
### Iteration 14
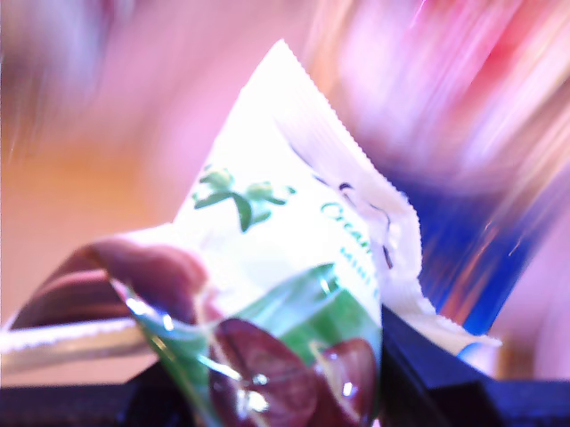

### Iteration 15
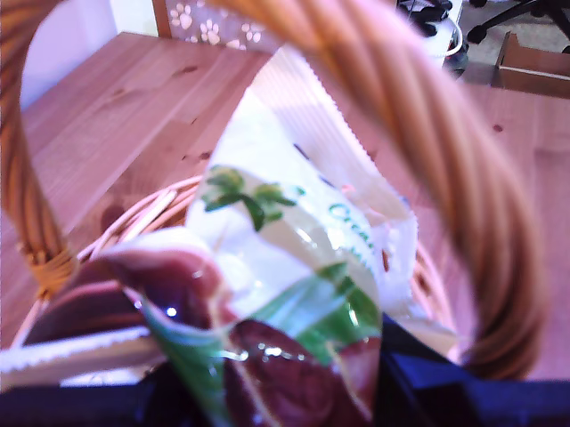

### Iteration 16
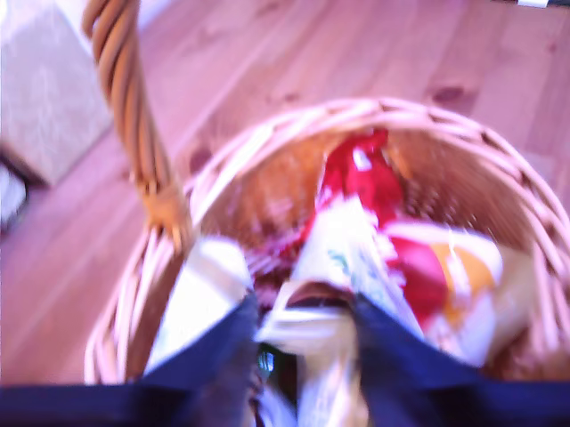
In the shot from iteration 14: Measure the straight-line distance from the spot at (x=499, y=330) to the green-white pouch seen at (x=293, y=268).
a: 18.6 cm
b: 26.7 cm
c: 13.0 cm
b
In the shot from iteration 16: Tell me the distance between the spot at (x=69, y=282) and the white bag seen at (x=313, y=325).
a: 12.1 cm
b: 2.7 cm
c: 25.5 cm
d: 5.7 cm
c
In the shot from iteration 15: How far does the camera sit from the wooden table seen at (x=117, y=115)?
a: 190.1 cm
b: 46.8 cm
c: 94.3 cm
b
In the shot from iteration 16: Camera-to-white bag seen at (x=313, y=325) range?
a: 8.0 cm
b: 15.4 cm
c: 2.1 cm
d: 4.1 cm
b
